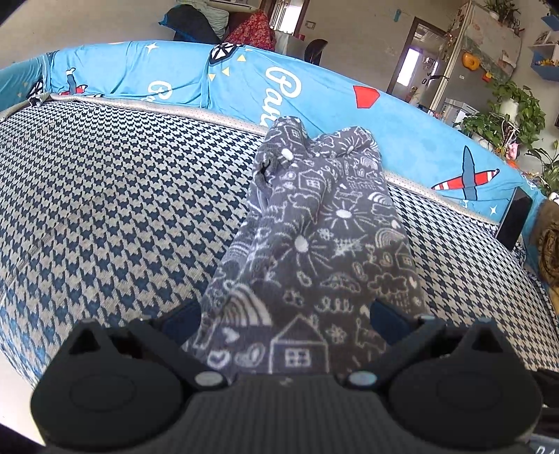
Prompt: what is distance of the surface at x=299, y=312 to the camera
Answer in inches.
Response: Around 7.0 inches.

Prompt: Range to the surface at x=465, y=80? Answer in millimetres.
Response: Around 1490 millimetres.

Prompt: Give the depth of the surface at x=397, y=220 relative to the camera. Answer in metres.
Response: Around 0.286 metres.

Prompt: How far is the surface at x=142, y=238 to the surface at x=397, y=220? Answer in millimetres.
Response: Around 283 millimetres.

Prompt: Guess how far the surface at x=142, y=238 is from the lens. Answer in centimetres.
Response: Around 23.9 centimetres.

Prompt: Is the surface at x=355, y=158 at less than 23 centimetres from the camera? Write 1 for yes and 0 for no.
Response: 0

